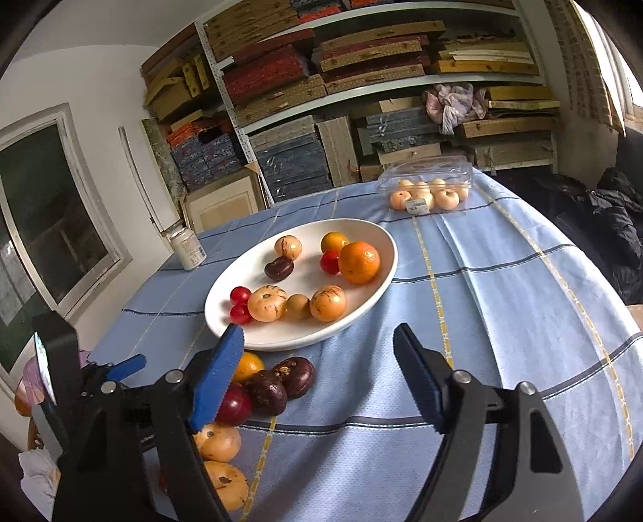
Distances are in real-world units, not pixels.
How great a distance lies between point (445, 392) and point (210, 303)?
0.305 metres

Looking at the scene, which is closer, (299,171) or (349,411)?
(349,411)

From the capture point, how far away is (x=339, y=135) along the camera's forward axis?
4.038ft

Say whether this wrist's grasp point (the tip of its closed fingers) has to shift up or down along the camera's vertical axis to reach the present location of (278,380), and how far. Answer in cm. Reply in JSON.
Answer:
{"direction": "down", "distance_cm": 5.6}

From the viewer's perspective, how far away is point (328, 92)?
41.58 inches

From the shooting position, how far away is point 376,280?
0.270 meters

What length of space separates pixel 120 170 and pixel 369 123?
4.996 feet

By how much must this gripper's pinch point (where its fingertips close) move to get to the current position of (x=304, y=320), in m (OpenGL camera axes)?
(-0.016, -0.025, -0.138)

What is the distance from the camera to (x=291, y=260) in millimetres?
354

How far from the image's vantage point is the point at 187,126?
135.5 centimetres

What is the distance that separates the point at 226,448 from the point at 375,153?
137.9 cm

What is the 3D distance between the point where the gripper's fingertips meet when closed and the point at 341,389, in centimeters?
9.7

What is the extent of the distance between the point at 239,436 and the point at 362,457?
10.1cm

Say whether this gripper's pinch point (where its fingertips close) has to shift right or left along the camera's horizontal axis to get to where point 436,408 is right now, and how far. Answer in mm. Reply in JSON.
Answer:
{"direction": "right", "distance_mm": 36}

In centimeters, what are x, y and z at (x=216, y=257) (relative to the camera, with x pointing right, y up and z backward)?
(-23.2, 1.6, -53.4)

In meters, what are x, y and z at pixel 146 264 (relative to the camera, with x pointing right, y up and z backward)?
(-1.084, -0.002, -1.294)

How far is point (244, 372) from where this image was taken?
200 mm

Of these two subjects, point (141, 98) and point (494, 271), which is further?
point (141, 98)

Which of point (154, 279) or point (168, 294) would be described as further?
point (154, 279)

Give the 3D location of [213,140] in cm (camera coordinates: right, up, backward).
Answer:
(-69.2, 81.8, -137.9)

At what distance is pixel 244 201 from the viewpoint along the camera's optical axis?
1.398 meters

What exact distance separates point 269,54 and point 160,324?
1305 mm

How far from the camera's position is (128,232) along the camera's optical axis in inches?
46.45

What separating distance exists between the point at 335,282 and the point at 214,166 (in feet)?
5.033

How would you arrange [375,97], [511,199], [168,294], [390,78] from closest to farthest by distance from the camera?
1. [511,199]
2. [168,294]
3. [390,78]
4. [375,97]

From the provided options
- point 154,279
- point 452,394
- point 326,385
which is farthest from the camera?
point 154,279

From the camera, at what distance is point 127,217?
3.839 feet
